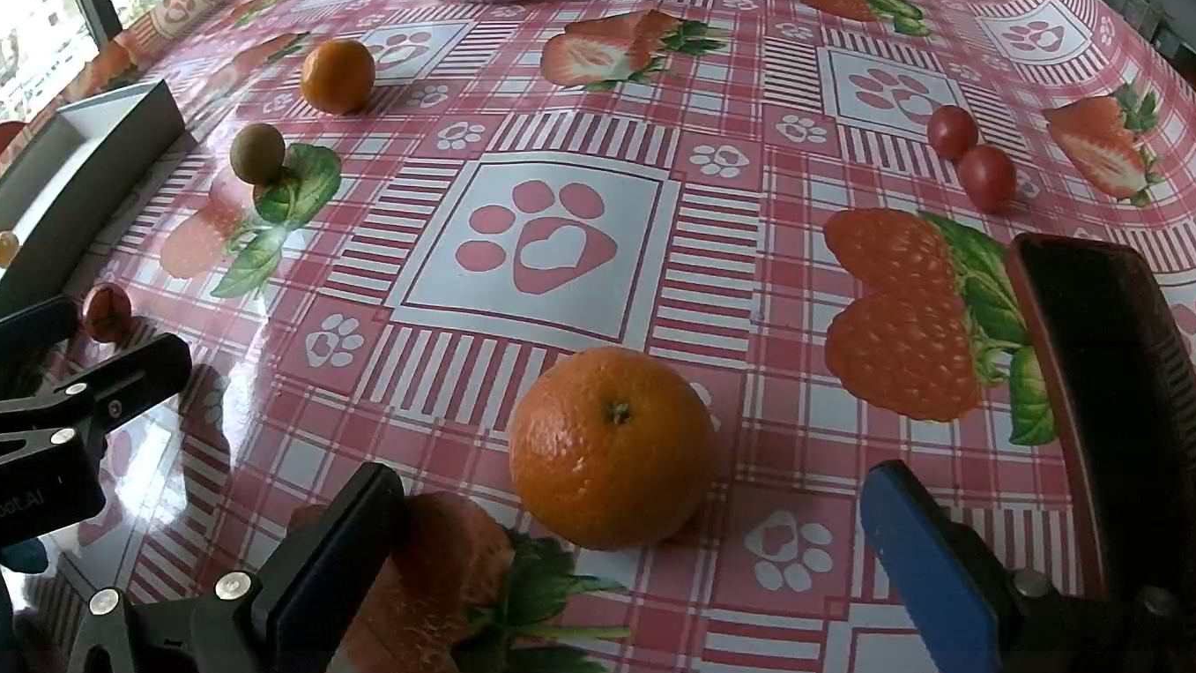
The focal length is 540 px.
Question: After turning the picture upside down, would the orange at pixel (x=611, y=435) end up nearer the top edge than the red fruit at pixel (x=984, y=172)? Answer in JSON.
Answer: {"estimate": "yes"}

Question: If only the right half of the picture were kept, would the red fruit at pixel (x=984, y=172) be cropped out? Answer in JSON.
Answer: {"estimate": "no"}

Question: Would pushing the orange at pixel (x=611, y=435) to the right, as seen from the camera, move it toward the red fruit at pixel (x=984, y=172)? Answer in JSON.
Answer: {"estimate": "yes"}

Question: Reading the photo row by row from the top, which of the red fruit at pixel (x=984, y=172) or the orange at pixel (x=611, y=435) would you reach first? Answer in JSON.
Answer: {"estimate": "the red fruit"}

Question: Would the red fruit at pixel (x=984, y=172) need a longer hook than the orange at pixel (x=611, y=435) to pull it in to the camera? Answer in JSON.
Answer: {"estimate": "yes"}

